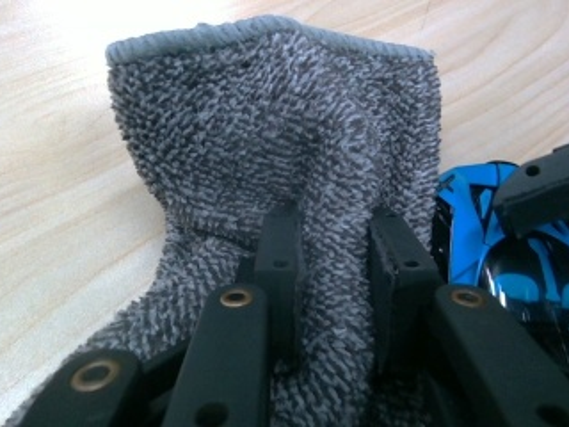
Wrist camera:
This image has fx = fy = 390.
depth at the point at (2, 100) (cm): 13.8
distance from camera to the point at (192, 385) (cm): 4.9
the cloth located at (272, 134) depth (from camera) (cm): 9.1
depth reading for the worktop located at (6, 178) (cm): 12.4
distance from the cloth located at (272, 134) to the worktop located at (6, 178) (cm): 9.2
